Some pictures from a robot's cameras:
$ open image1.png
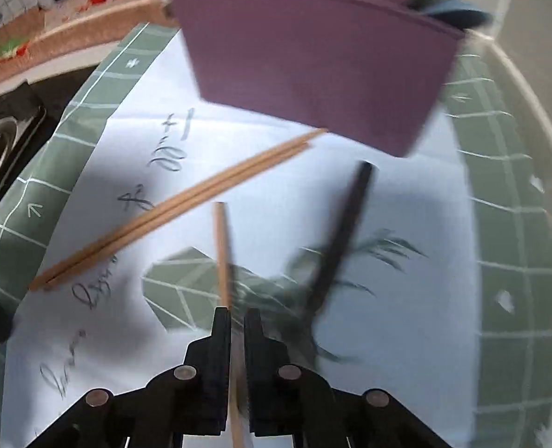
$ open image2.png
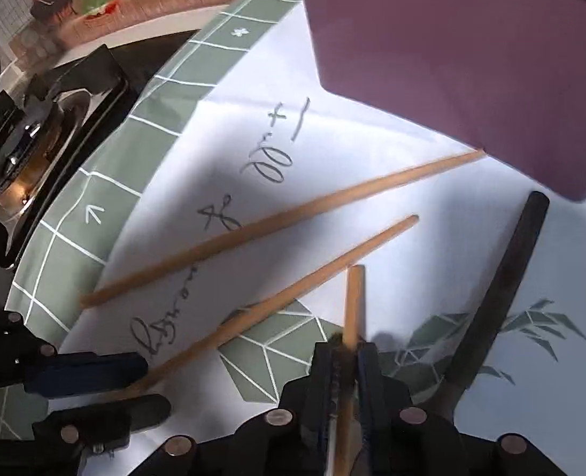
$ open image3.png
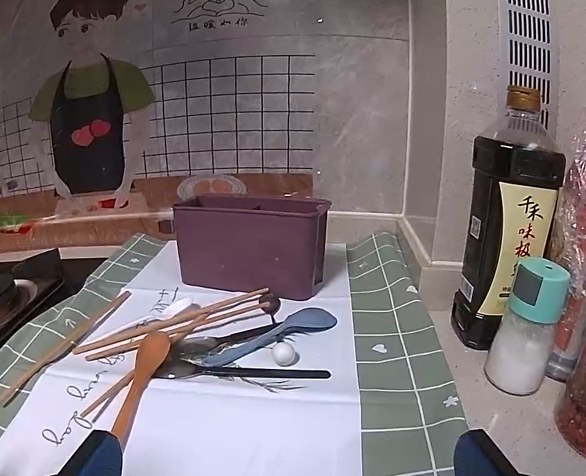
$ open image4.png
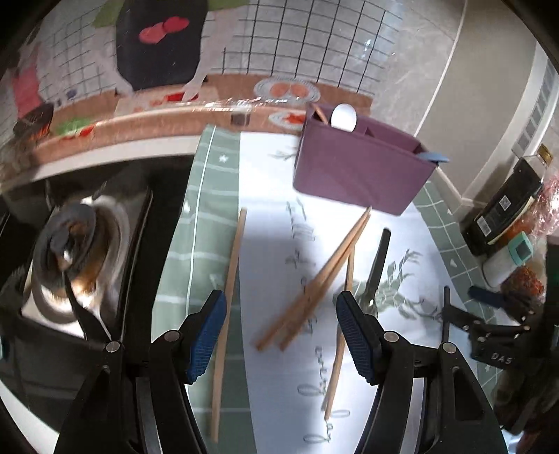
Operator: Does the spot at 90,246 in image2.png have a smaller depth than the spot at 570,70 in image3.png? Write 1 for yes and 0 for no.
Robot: 1
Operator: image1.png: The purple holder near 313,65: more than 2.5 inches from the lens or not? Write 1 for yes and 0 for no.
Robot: 1
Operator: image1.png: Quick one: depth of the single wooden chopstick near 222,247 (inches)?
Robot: 6.4 inches
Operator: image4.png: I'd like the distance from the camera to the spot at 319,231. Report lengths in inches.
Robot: 10.1 inches
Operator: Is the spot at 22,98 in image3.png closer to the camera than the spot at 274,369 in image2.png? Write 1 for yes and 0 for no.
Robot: 0
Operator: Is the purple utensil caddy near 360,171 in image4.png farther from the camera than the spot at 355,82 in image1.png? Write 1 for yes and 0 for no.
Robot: 1
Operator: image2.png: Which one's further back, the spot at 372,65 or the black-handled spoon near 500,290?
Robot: The spot at 372,65
